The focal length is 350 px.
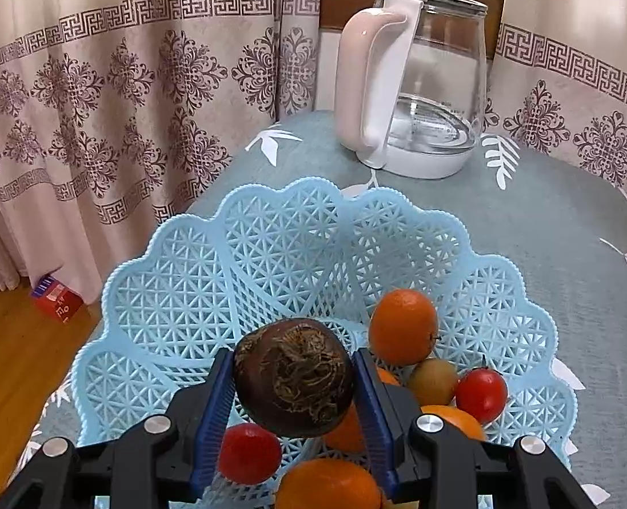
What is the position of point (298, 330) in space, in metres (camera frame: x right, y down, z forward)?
(-0.005, 0.024, 0.112)

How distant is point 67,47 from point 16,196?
60.0 centimetres

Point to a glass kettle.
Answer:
(415, 85)

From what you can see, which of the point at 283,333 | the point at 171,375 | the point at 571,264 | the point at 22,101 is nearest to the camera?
the point at 283,333

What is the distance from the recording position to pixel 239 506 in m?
0.118

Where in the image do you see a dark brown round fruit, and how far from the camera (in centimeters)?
(295,376), 10.1 centimeters

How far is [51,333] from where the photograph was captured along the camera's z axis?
0.944 meters

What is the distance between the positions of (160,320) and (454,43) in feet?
1.089

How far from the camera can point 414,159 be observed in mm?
327

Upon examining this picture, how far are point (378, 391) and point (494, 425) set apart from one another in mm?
99

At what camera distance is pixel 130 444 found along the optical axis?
6.3 centimetres

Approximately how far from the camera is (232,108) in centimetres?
52.1

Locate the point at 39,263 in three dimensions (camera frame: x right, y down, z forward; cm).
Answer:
(-92.8, 1.8, 93.1)

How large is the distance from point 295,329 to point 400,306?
73 millimetres

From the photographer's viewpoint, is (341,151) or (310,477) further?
(341,151)

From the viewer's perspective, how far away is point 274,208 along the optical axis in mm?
190

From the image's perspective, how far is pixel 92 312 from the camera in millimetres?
1007

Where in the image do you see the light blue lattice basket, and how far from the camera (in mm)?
(238, 251), 185 mm

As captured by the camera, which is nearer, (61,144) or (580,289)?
(580,289)

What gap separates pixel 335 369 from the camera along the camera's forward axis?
106 millimetres
